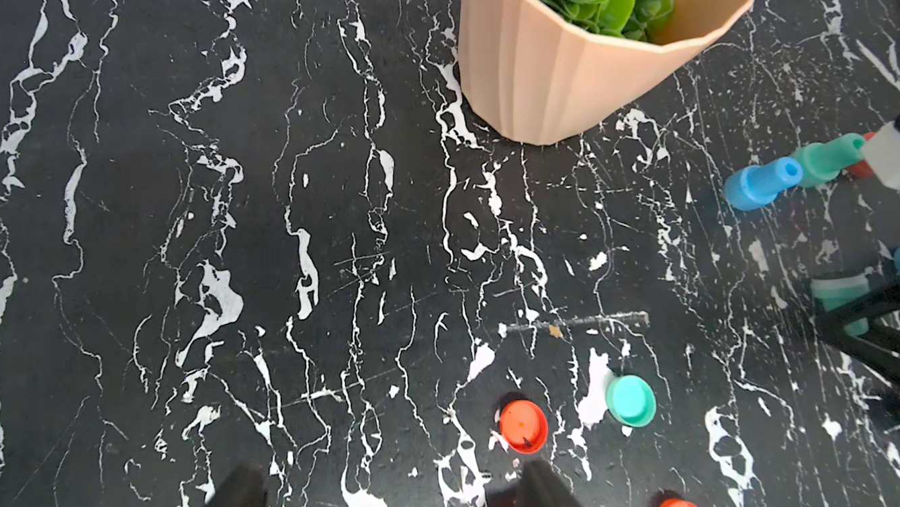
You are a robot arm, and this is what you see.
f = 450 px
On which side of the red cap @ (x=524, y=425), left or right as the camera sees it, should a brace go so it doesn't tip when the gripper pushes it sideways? Right.
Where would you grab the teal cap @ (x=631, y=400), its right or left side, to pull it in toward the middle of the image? Left.
